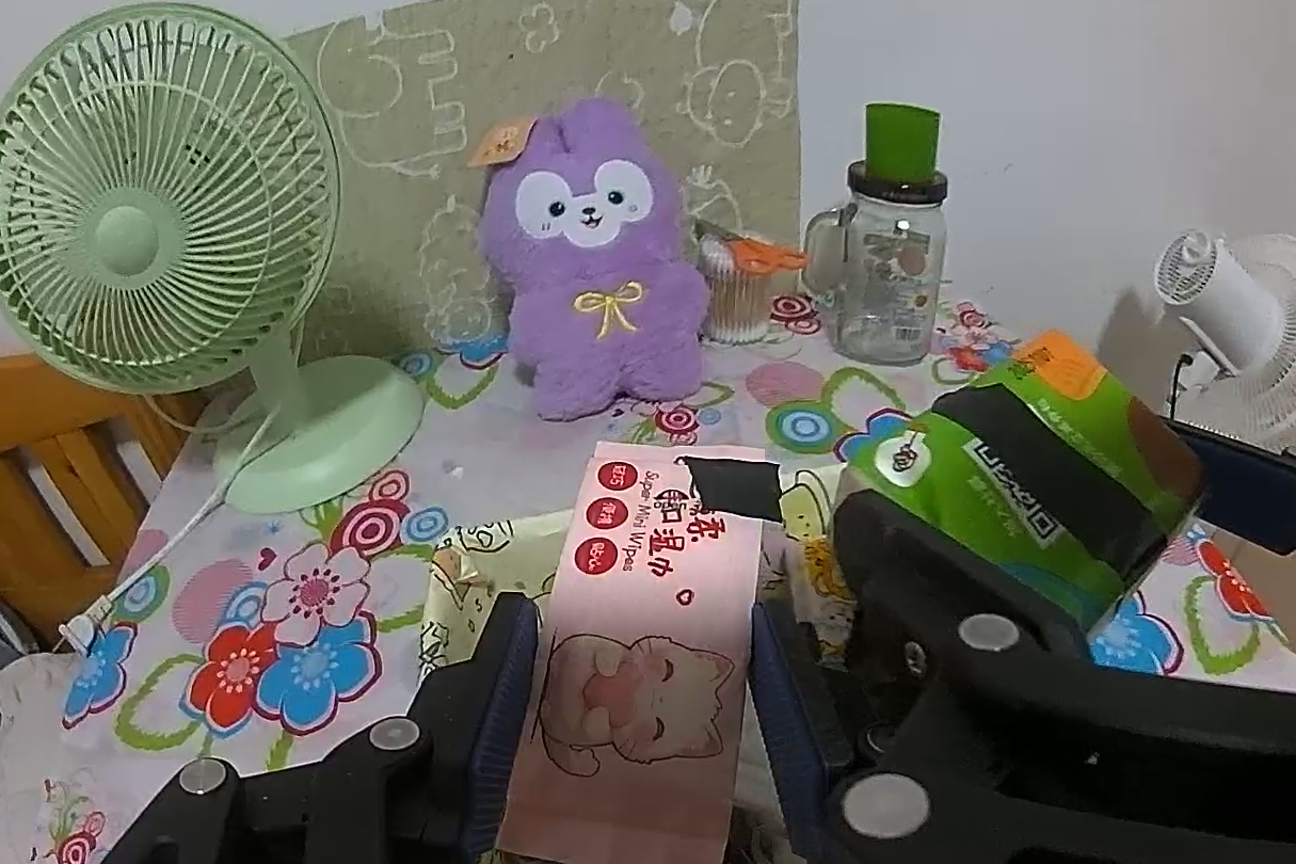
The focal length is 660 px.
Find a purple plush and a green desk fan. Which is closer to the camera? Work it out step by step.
Purple plush: pixel (584, 218), depth ~ 40.7 cm
Green desk fan: pixel (157, 170), depth ~ 22.1 cm
Comparison: 22.1 < 40.7
Closer to the camera: green desk fan
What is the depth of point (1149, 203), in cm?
56.5
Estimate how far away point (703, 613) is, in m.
0.120
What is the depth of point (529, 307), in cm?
42.0
